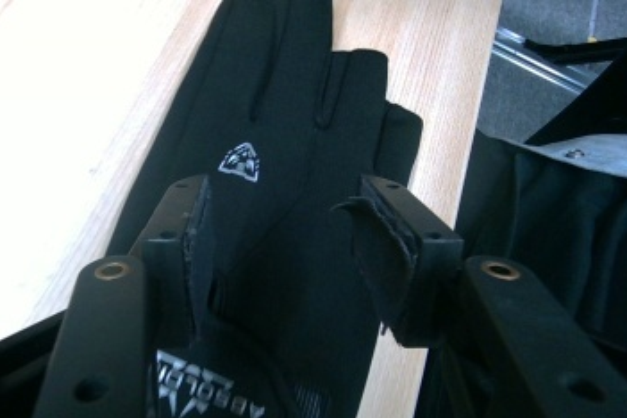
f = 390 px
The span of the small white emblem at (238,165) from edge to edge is 1.2 cm.
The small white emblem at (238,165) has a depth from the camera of 14.9 cm.
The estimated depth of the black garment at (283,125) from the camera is 16.0 cm.
